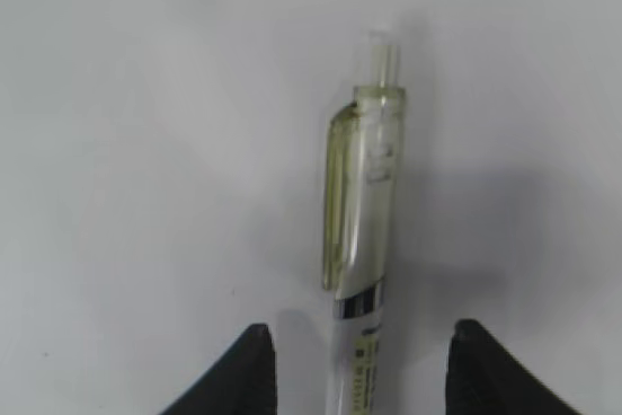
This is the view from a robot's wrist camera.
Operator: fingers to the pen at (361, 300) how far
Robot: 0.009 metres
